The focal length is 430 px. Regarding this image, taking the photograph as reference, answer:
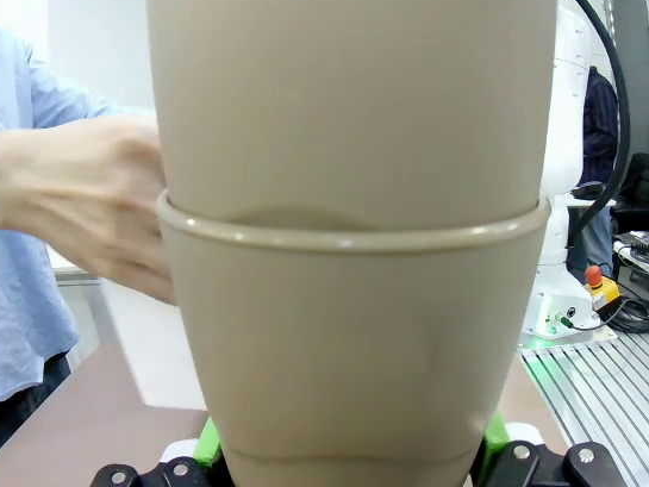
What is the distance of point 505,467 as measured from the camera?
0.082m

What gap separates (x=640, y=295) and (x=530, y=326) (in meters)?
0.405

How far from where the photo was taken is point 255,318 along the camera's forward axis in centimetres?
6.2

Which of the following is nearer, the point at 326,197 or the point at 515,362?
the point at 326,197

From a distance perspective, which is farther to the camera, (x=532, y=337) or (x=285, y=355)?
(x=532, y=337)

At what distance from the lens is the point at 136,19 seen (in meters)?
2.394

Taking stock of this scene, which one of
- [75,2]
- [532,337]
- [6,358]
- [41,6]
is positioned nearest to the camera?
[6,358]

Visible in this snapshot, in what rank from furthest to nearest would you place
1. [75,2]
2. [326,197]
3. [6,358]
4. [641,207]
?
[641,207], [75,2], [6,358], [326,197]

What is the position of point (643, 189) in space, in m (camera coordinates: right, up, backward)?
(2.321, 0.420, -2.508)

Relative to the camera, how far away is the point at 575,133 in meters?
0.657

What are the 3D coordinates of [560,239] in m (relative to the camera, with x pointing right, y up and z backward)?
(0.465, 0.012, -0.763)

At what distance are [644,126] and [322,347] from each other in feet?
13.413

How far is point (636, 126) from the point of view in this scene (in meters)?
2.961

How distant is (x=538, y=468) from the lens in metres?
0.083

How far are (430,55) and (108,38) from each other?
8.794 feet

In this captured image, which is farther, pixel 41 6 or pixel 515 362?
pixel 41 6

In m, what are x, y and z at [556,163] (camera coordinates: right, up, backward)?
(0.402, 0.142, -0.665)

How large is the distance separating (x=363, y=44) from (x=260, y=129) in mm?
16

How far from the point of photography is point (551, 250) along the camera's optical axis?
2.522 feet

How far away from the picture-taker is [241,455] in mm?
82

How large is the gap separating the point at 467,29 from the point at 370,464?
2.83 inches

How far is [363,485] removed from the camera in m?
0.074
